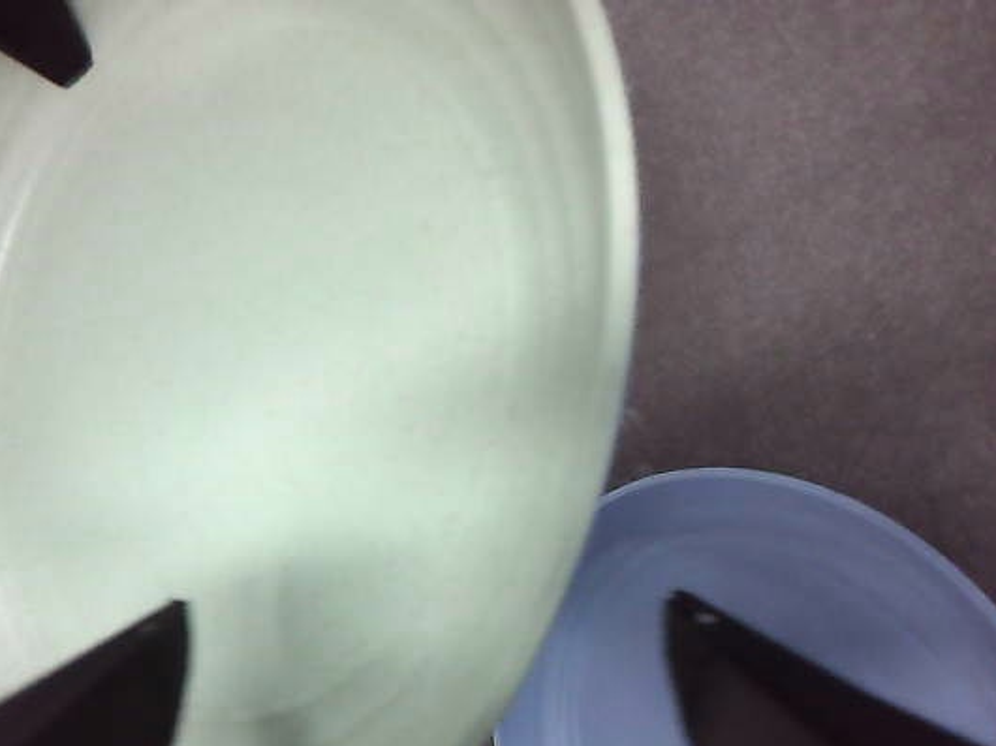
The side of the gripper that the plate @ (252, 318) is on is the left.
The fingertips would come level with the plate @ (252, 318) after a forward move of 48 mm.
